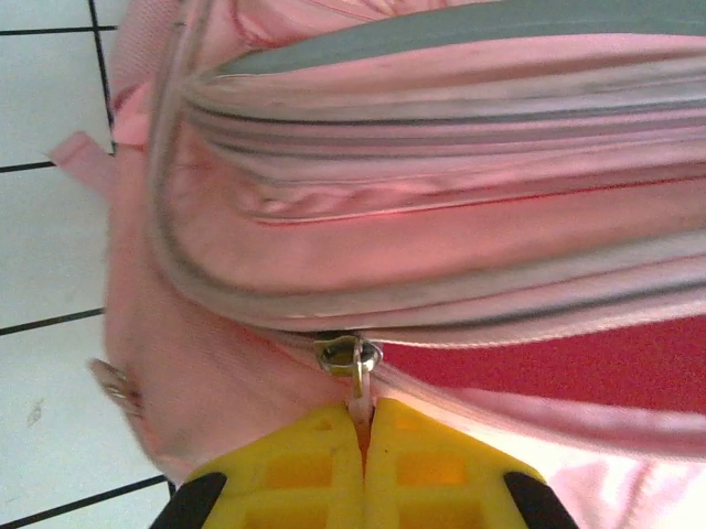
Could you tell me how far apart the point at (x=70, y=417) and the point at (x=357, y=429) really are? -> Best guess: 23cm.
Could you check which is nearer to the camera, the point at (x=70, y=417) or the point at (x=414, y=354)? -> It's the point at (x=414, y=354).
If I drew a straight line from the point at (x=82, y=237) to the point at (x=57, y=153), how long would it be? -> Straight line: 6cm.
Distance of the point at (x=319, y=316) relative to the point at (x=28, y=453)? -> 22cm
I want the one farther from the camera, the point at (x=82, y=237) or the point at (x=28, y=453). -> The point at (x=82, y=237) is deeper.
